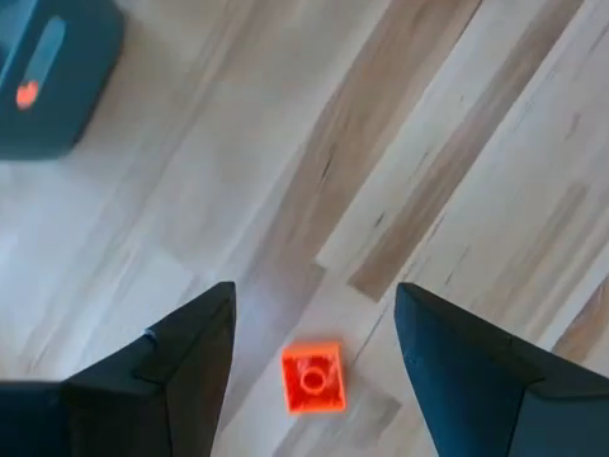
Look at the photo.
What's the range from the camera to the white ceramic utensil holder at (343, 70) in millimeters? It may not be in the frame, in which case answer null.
null
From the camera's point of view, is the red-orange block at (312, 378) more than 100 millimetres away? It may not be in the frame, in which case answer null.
Yep
